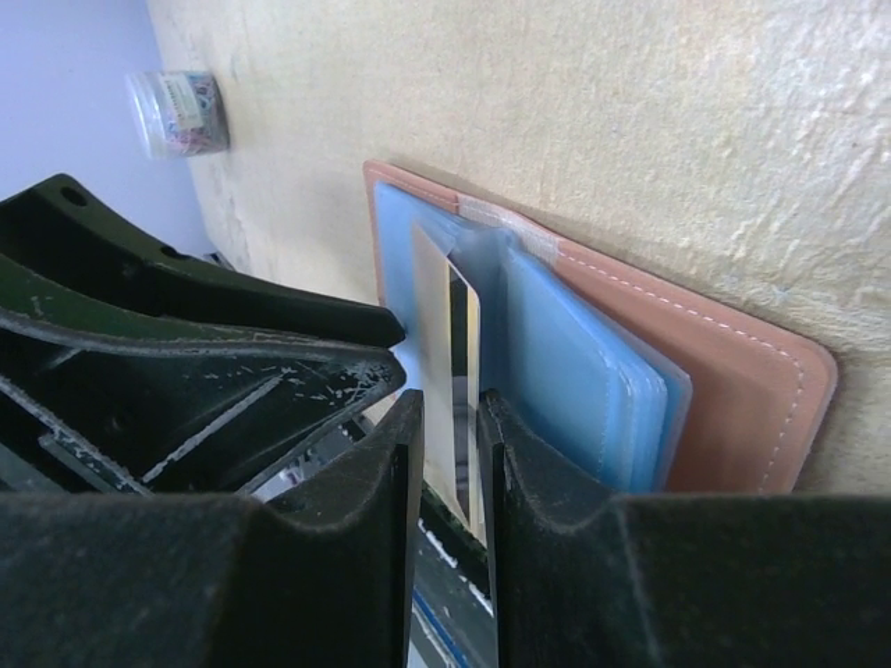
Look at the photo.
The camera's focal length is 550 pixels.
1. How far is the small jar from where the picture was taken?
~0.373 m
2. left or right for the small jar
left
